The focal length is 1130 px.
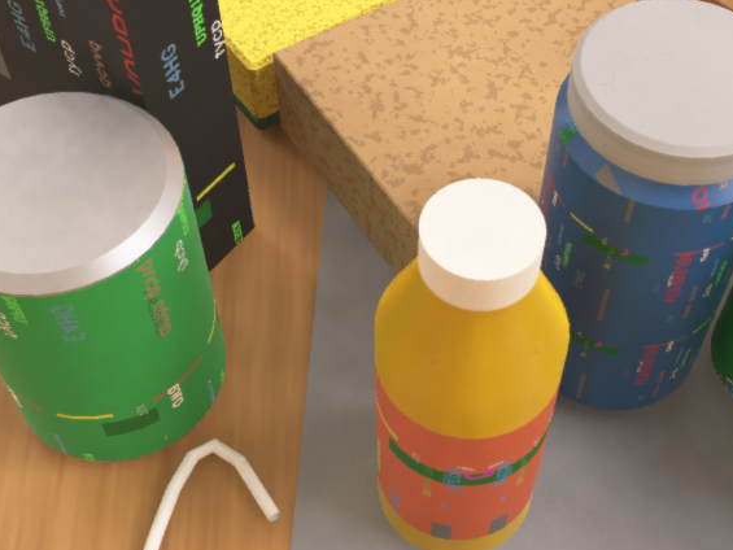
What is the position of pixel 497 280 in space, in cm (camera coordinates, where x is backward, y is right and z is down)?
(-25.9, 3.0, 0.1)

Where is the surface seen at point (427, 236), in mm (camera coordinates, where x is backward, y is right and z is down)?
(-265, 14, -9)

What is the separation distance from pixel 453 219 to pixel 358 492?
5.75 inches

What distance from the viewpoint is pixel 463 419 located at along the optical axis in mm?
291

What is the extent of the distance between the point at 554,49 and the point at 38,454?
0.798ft

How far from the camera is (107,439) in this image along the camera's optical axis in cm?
37.5

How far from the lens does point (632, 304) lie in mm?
338

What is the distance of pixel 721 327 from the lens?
1.287ft

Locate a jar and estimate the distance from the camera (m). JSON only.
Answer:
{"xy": [655, 188], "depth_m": 0.299}

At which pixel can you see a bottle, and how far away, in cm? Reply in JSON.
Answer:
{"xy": [467, 371], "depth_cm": 28.1}

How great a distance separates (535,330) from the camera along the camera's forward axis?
0.282 m

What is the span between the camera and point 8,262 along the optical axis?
1.005ft

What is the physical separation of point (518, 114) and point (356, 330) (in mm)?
100

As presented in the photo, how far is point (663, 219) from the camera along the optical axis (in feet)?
0.996

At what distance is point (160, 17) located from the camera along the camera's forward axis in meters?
0.335

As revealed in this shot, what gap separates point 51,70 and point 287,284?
117 mm
